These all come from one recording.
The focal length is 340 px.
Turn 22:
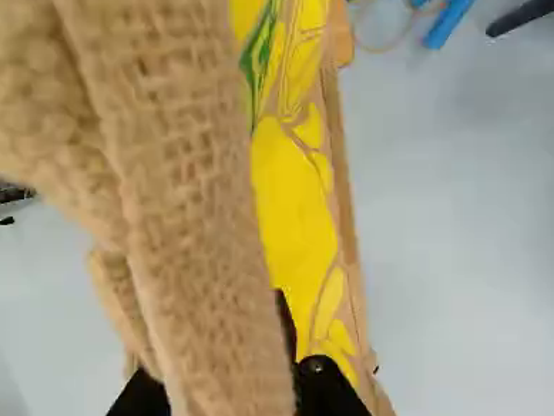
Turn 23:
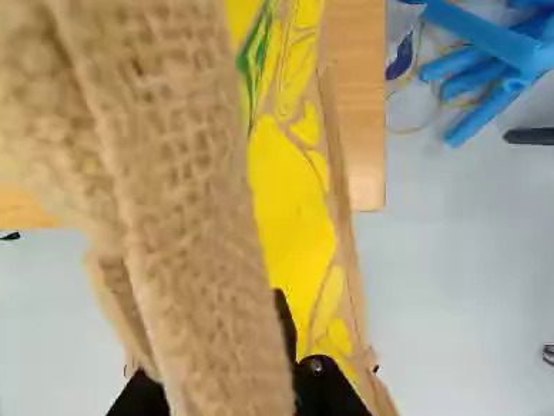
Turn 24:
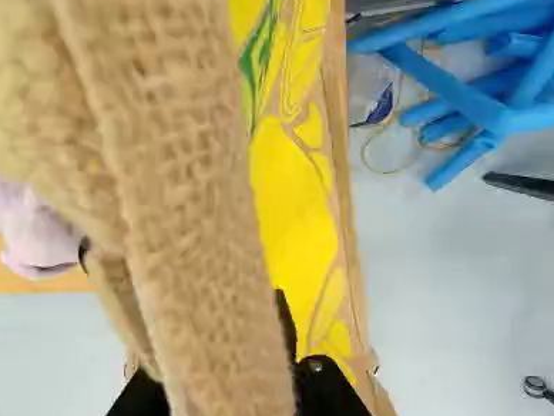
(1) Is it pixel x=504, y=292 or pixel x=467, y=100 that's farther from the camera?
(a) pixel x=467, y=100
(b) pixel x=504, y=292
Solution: b
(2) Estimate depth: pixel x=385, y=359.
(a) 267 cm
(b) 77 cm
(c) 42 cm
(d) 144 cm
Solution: d
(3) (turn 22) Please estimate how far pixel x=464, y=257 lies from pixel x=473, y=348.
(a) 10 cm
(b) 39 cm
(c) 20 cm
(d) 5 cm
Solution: b
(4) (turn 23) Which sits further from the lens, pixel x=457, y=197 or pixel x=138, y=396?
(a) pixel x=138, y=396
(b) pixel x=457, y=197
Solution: b
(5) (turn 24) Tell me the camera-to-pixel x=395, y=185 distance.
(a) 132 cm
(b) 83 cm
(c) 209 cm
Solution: a
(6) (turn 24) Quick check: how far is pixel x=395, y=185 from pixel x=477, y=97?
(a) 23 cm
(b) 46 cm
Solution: b
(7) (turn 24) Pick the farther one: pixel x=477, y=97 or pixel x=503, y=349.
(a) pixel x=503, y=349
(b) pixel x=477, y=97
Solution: a
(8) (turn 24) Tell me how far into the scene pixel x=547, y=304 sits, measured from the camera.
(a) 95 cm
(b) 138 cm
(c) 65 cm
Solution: b
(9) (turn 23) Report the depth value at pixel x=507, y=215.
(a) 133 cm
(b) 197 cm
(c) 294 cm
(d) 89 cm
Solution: a
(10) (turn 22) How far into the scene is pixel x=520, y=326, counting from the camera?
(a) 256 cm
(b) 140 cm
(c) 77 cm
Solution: b
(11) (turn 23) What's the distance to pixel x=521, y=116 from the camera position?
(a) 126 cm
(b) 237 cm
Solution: a
